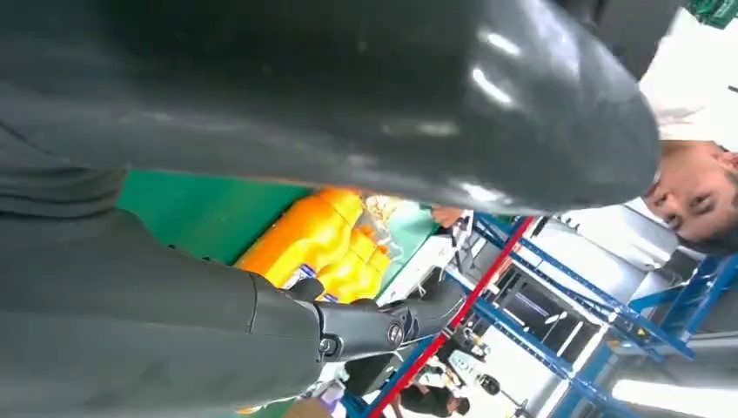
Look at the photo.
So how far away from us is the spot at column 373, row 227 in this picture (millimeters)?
518 mm

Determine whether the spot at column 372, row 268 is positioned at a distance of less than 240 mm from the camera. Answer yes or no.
no

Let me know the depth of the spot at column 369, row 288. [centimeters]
55.5 cm

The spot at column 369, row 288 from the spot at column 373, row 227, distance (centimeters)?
9.9 cm

